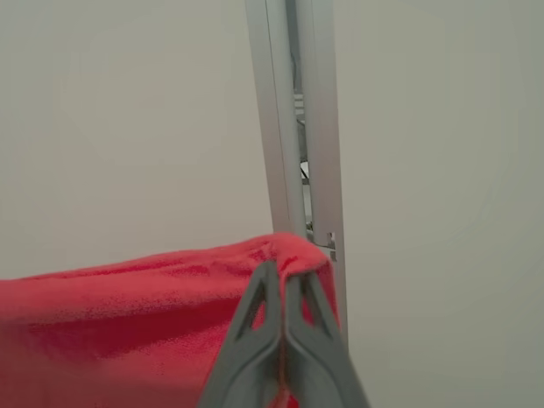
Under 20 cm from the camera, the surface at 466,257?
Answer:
No.
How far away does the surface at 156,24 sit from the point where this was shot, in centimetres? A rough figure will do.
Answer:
42 cm.
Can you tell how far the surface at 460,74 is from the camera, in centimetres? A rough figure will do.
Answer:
40 cm.
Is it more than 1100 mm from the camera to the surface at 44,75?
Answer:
No.
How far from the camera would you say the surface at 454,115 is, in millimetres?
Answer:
410 mm.
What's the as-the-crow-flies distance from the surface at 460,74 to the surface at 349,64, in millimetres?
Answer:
102 mm.
